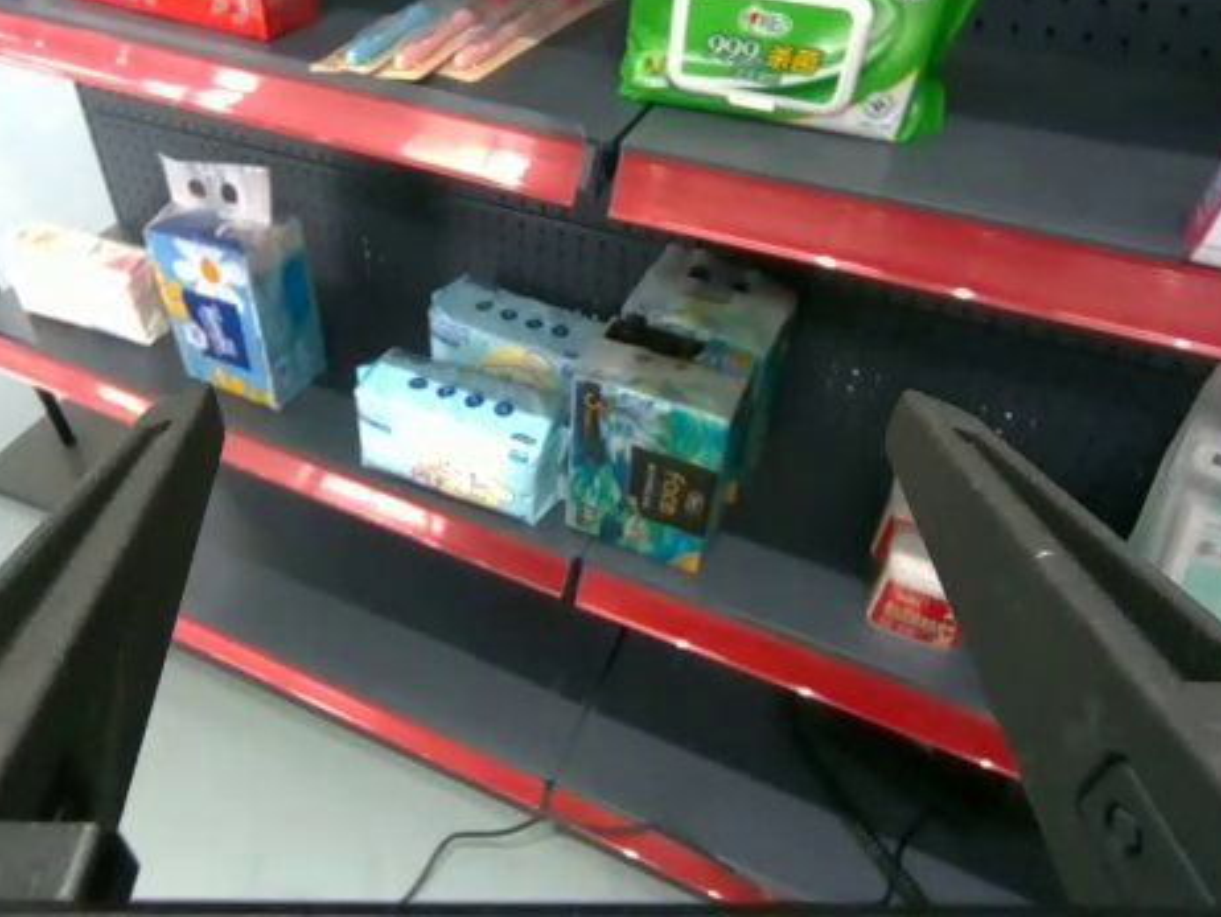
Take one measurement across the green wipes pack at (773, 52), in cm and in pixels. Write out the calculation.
True size ~ 18.6 cm
Edge pixels: (627, 52), (942, 52)
Size in the image = 942 - 627 = 315 px
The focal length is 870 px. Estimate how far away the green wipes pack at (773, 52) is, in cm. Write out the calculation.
Depth = focal length * true size / size in the image = 870 * 18.6 / 315 = 51.4 cm
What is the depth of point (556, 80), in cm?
60.0
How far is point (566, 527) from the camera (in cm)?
82.2
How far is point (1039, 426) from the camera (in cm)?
81.0
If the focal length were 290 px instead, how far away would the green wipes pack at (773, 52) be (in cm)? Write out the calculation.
Depth = focal length * true size / size in the image = 290 * 18.6 / 315 = 17.1 cm
